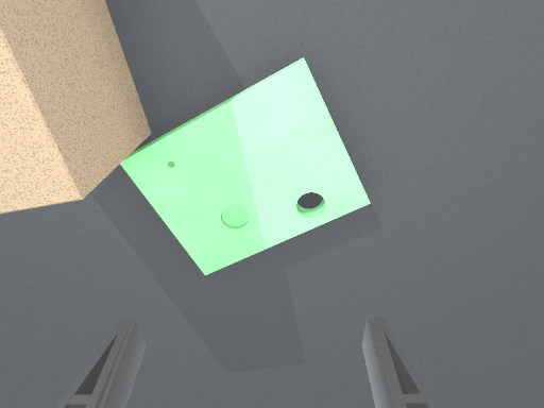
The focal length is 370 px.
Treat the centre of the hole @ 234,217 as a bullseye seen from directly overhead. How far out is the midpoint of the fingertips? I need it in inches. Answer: 1.5
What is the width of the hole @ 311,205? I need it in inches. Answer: 0.8
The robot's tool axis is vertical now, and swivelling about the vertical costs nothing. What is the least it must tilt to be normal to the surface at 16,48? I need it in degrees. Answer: 89
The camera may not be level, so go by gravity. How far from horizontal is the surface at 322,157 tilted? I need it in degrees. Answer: 0
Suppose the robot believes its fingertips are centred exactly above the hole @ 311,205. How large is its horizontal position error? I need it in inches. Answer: 1.6
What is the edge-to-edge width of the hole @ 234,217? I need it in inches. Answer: 0.8
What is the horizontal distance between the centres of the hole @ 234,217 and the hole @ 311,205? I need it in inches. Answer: 2.2
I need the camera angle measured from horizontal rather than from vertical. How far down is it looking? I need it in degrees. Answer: 63
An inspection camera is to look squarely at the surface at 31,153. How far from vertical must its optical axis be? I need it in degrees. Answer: 0
